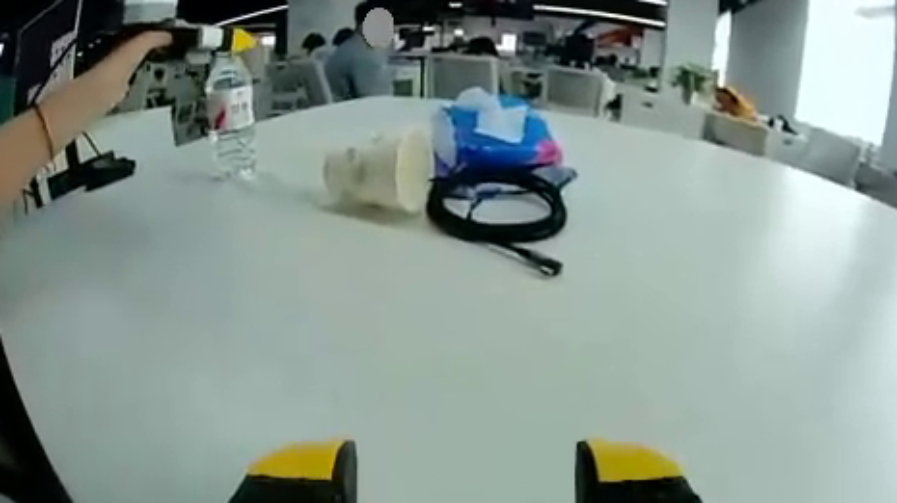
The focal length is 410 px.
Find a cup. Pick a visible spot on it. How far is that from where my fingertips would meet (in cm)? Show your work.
Where the fingertips would meet: at (488, 430), depth: about 12.8 cm
Cup: at (388, 170), depth: about 32.7 cm
Ahead = object depth - fingertip depth = 32.7 - 12.8 = 19.9 cm
Right of the fingertips: about -6.5 cm
Down from the fingertips: about -13.2 cm
Total distance = sqrt(ahead^2 + right^2 + down^2) = sqrt(19.9^2 + (-6.5)^2 + (-13.2)^2) = 24.7 cm
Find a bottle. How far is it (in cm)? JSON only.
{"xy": [230, 87], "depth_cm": 39.3}
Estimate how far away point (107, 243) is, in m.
0.298
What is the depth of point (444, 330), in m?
0.222
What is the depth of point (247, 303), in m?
0.234
